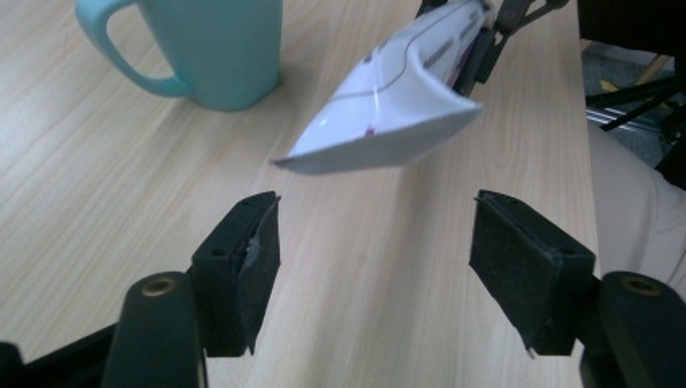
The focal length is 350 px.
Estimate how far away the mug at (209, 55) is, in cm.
20.3
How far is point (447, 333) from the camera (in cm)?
19.6
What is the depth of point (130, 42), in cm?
27.4
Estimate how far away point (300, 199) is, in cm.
22.5
